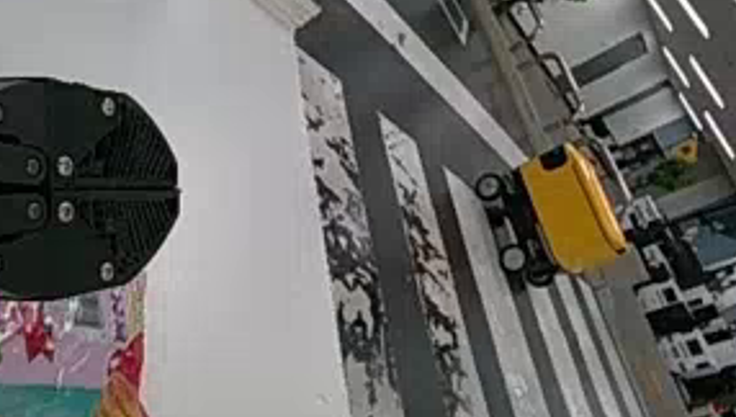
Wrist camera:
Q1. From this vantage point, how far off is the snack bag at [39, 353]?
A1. Around 0.22 meters.

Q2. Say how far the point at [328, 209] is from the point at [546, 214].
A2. Around 1.96 meters.

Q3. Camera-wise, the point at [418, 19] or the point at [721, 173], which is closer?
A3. The point at [418, 19].

